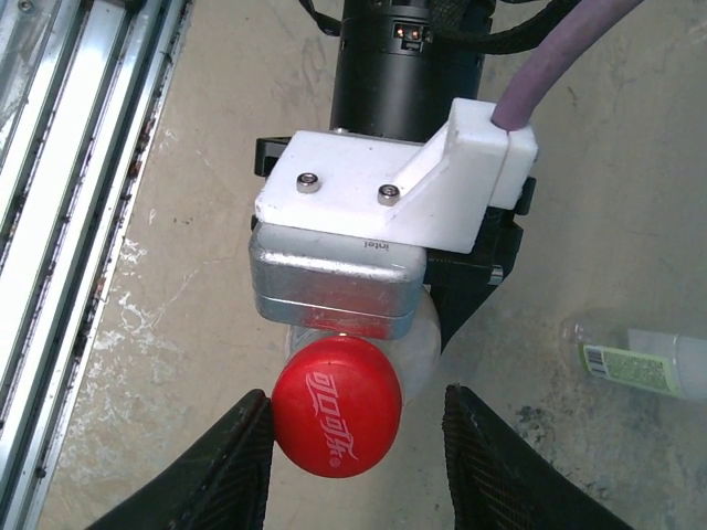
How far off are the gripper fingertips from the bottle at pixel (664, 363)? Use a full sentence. From the fingertips, the distance to the bottle at pixel (664, 363) comes to 332mm.
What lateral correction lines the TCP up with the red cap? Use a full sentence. The off-center distance of the red cap from the gripper centerline is 5mm left.
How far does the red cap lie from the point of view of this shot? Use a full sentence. Seen from the camera, the red cap lies at a depth of 94mm.
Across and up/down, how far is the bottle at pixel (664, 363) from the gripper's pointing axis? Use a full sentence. The sideways and vertical offset from the gripper's axis to the bottle at pixel (664, 363) is 233mm right and 146mm down.
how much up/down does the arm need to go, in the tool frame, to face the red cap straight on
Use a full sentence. Looking through the wrist camera, the vertical separation between the gripper's forward line and the red cap is 3mm up.
